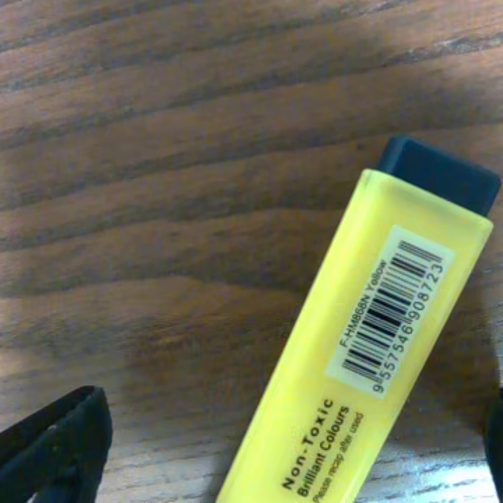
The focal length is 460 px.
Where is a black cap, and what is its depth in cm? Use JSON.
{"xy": [453, 179], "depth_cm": 8.0}
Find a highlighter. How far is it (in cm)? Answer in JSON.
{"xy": [417, 228], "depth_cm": 7.9}
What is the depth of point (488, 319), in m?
0.10
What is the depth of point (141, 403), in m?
0.10
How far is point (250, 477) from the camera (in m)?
0.09
